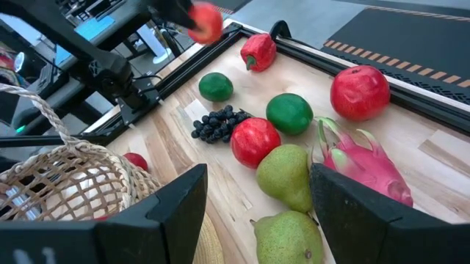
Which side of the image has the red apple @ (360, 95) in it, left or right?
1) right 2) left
1
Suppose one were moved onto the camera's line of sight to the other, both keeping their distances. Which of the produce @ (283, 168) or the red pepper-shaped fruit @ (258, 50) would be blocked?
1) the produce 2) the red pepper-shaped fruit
2
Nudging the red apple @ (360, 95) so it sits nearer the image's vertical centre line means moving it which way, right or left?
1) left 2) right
1
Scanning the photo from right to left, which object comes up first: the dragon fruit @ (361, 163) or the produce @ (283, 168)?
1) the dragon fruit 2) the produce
1
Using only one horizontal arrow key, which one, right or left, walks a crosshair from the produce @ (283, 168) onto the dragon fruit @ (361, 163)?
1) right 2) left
1
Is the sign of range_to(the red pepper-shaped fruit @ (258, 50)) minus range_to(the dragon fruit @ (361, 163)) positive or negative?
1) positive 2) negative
1
